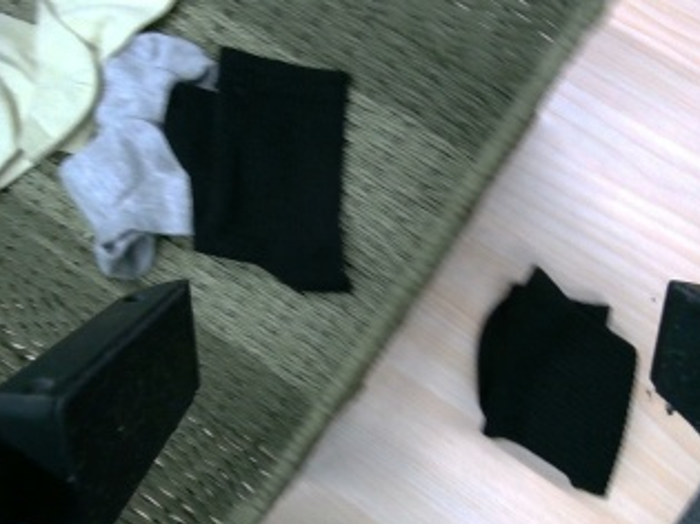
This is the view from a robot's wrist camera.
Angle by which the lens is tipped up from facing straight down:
10°
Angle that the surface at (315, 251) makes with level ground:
6°
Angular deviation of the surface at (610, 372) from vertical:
79°
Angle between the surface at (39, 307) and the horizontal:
90°
